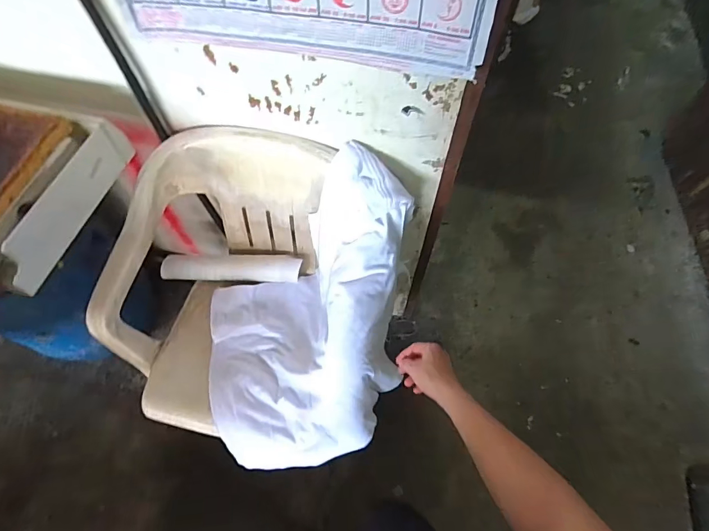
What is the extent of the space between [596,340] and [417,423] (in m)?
0.725

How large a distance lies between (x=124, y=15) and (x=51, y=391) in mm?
1190

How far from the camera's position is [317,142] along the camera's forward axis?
79.6 centimetres

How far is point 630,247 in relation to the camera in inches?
60.90

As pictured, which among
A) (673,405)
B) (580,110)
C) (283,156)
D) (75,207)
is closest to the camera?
(75,207)

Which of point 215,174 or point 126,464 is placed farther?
point 126,464

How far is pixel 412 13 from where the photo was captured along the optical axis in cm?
53.0

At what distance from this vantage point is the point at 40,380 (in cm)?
126.6

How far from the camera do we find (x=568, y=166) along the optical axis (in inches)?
64.83

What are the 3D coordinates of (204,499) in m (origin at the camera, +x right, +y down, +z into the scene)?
(-0.432, 0.675, 1.143)

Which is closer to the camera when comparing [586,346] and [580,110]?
[586,346]

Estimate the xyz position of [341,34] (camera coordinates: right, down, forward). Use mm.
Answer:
(-18, -336, 575)

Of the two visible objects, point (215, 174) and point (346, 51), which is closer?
point (346, 51)

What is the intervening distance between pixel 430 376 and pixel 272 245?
0.584 m

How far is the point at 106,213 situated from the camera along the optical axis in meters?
1.053

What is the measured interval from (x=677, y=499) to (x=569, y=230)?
0.926 meters

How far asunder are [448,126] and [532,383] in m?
0.960

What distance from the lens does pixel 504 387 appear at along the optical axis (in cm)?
133.6

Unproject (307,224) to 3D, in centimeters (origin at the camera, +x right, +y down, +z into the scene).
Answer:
(-10.9, -9.5, 91.4)

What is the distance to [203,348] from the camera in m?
0.929

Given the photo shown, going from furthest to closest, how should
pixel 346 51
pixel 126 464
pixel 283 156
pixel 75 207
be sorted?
1. pixel 126 464
2. pixel 283 156
3. pixel 75 207
4. pixel 346 51

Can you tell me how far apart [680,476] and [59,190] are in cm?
165.0

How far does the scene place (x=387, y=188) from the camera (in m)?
0.758
